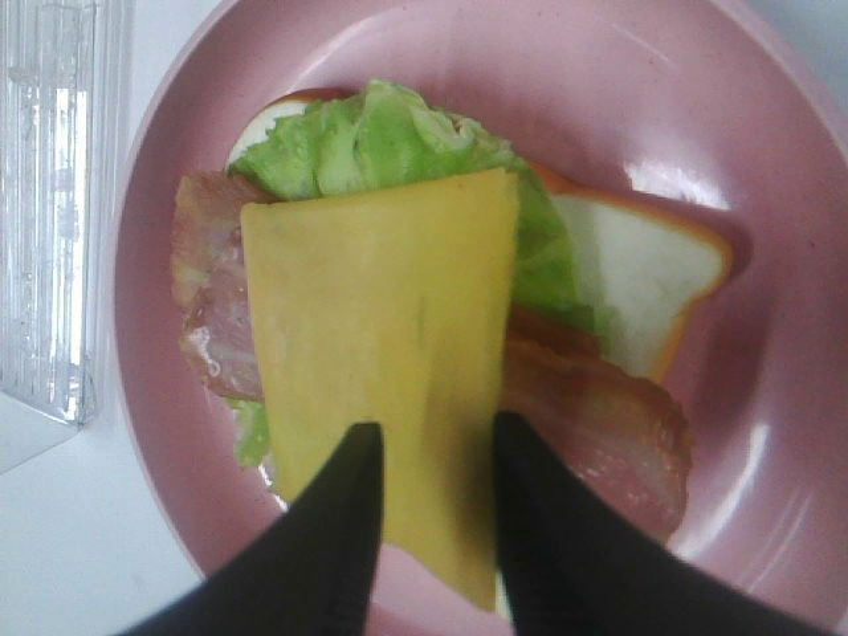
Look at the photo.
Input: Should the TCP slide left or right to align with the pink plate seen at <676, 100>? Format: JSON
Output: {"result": "right"}
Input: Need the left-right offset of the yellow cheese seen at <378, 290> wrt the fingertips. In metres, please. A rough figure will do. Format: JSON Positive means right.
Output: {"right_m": -0.01}
